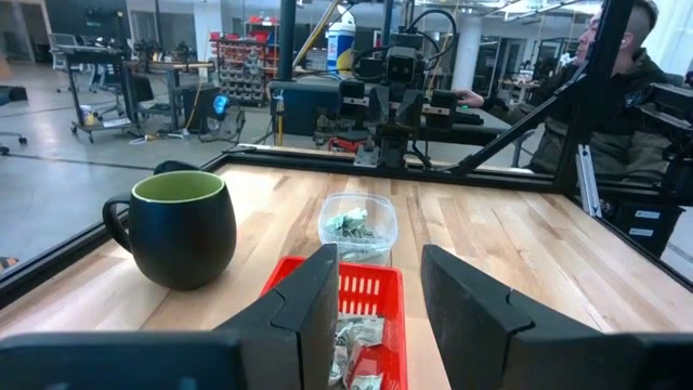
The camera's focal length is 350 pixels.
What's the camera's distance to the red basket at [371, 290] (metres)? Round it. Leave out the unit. 0.31
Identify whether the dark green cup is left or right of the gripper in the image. left
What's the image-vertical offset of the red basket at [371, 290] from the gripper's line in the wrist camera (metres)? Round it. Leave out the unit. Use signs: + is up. -0.13
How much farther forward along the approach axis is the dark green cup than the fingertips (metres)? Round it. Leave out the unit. 0.19
